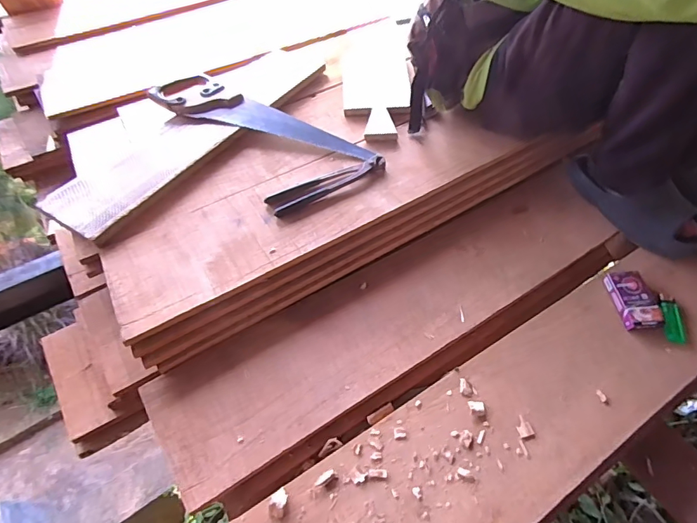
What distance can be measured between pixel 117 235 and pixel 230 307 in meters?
0.218

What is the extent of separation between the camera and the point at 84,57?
0.988 meters

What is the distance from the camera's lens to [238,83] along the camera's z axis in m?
0.899

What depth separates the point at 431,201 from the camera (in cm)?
76.2

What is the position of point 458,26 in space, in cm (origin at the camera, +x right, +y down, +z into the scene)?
(18.5, -39.2, 73.2)

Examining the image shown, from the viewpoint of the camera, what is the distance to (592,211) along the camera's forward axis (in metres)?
0.769

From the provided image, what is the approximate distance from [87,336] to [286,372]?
0.308 m

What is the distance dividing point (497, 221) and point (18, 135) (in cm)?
97.7

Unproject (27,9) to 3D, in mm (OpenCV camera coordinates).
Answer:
(-795, -627, 1172)

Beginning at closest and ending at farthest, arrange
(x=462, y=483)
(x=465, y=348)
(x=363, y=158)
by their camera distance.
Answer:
(x=462, y=483), (x=465, y=348), (x=363, y=158)

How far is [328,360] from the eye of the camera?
0.634m

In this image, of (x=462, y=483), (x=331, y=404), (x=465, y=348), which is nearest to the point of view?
(x=462, y=483)

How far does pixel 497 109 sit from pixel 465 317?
37.7cm

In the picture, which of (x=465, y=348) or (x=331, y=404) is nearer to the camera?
(x=331, y=404)

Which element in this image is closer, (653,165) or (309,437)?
(309,437)

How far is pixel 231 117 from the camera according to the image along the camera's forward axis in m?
0.858

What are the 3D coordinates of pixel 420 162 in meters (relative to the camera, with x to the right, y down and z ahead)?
(0.132, -0.180, 0.807)

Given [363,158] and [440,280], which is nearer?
[440,280]

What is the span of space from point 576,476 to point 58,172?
3.360ft

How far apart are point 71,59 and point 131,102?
0.181m

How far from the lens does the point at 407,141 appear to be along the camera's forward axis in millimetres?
842

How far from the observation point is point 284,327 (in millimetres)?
668

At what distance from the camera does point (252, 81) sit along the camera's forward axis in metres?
0.909
